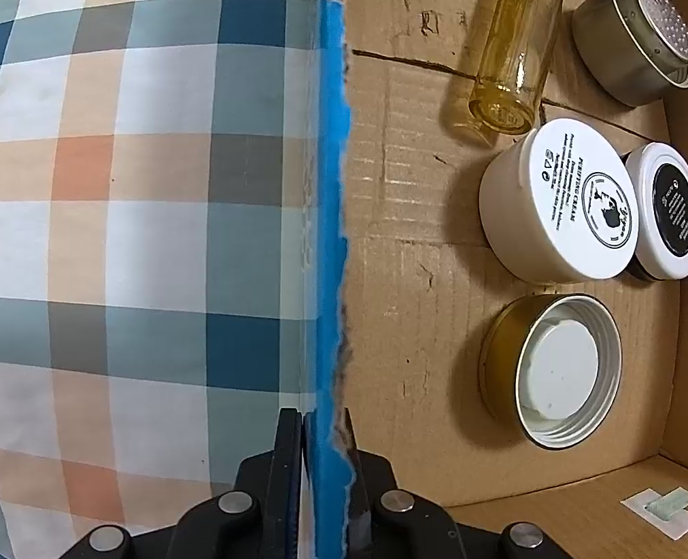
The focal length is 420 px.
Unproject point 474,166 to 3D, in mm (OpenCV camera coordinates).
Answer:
(72, -62, 216)

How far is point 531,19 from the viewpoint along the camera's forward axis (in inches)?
7.79

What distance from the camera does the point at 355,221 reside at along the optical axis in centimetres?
20.6

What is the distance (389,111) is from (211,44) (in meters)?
0.10

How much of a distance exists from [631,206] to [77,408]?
0.31 m

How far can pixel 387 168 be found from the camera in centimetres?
20.8

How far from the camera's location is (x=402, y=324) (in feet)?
0.69

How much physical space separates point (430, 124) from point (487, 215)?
0.190 feet

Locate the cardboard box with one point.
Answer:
(333, 188)

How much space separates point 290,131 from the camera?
204mm

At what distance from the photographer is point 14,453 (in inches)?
6.97

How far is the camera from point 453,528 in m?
0.07

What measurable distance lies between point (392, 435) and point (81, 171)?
0.22 metres

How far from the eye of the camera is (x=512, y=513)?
0.676ft

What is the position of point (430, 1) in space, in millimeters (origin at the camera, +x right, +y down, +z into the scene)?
(58, -175, 216)
